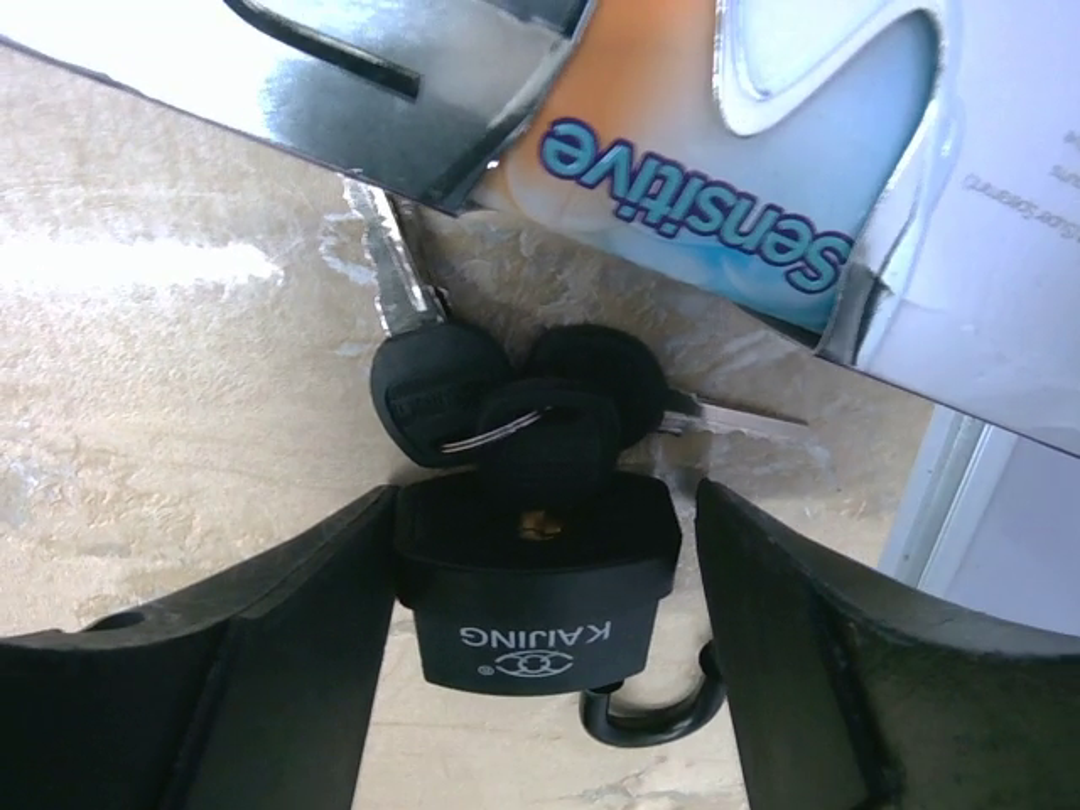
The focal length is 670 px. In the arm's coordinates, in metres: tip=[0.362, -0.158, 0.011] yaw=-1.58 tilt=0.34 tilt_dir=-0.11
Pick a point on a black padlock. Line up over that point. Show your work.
Black padlock: at (534, 603)
Going straight down, the gripper lands at: (547, 495)
Offset right in the image ≈ -0.003 m
Offset up in the image ≈ -0.007 m
Image right, in the arm's axes = (cos(yaw), sin(yaw)) = (cos(-1.58), sin(-1.58)) = (-0.009, -1.000)
Image up, in the arm's axes = (-sin(yaw), cos(yaw)) = (1.000, -0.009)
Move = offset right × image right + offset up × image up = -0.003 × (-0.009, -1.000) + (-0.007) × (1.000, -0.009) = (-0.007, 0.003) m
Goal = tip + move = (0.362, -0.158) + (-0.007, 0.003) = (0.355, -0.155) m
Distance to move = √((-0.007)² + 0.003²) = 0.008 m
Lined up already (within 0.02 m)? 0.008 < 0.02, so yes
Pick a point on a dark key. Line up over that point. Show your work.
Dark key: at (561, 459)
Going straight down, the gripper lands at: (547, 495)
Offset right in the image ≈ 0.003 m
Offset up in the image ≈ 0.022 m
Image right, in the arm's axes = (cos(yaw), sin(yaw)) = (cos(-1.58), sin(-1.58)) = (-0.009, -1.000)
Image up, in the arm's axes = (-sin(yaw), cos(yaw)) = (1.000, -0.009)
Move = offset right × image right + offset up × image up = 0.003 × (-0.009, -1.000) + 0.022 × (1.000, -0.009) = (0.022, -0.003) m
Goal = tip + move = (0.362, -0.158) + (0.022, -0.003) = (0.384, -0.161) m
Distance to move = √(0.022² + (-0.003)²) = 0.022 m
Lined up already (within 0.02 m)? 0.022 ≥ 0.02, so no
